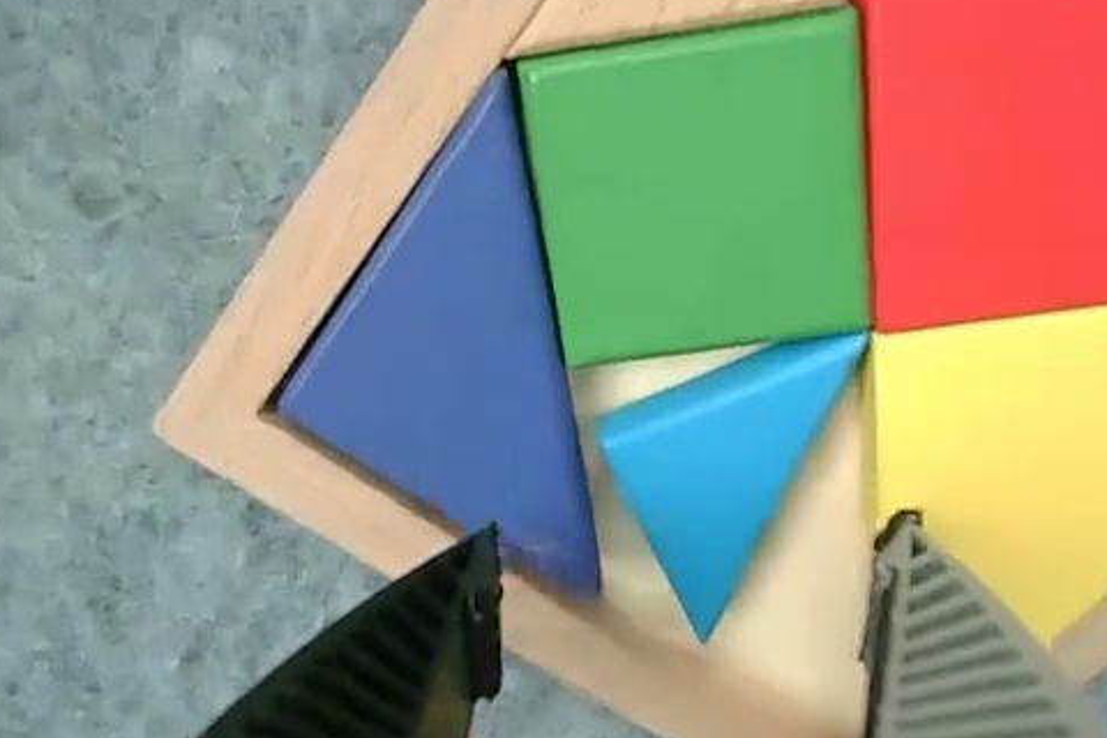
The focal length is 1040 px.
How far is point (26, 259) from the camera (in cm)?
12.8
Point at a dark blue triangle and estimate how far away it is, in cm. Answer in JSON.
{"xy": [455, 365], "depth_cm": 12.4}
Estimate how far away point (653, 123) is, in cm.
11.0
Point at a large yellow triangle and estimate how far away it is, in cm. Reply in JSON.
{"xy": [1066, 443], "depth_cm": 12.5}
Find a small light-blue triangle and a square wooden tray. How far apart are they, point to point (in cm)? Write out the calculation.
Small light-blue triangle: at (720, 443), depth ≈ 12.8 cm
Square wooden tray: at (379, 178), depth ≈ 11.4 cm
Difference across the image ≈ 4.9 cm
Depth difference = 12.8 − 11.4 = 1.4 cm
Straight-line distance = √(difference across the image² + depth difference²) = √(4.9² + 1.4²) = 5.1 cm
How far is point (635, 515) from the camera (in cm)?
13.3
